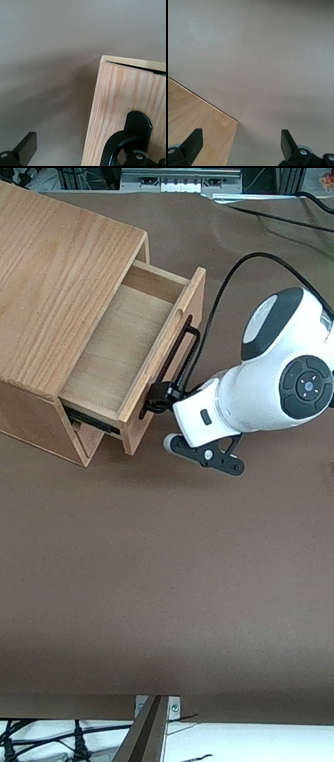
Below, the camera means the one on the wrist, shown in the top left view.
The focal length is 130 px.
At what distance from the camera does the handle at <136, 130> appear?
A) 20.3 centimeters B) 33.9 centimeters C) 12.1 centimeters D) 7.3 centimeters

A

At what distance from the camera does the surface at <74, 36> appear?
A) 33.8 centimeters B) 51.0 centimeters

A

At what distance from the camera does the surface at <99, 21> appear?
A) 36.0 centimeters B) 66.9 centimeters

A

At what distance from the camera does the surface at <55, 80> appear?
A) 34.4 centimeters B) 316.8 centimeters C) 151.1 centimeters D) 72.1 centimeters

A

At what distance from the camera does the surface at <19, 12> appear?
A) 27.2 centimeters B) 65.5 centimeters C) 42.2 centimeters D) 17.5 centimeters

A

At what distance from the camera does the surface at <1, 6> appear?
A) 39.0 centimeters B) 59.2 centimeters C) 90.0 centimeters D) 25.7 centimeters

D

